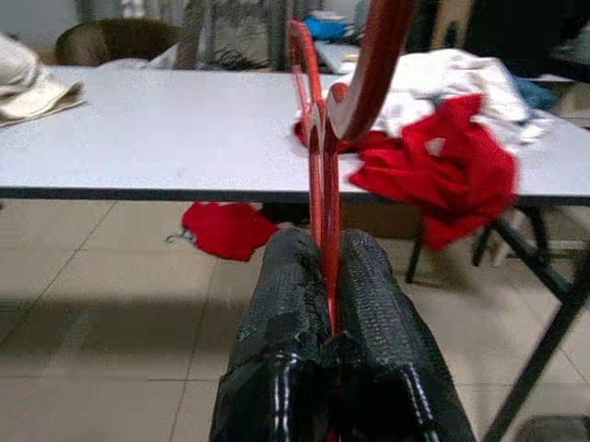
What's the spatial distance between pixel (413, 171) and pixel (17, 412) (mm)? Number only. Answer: 1058
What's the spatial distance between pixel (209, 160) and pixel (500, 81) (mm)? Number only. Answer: 426
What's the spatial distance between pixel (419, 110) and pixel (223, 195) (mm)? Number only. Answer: 267
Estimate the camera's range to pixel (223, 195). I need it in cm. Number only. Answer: 42.7
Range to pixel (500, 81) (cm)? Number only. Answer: 53.8
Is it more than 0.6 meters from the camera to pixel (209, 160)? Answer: no
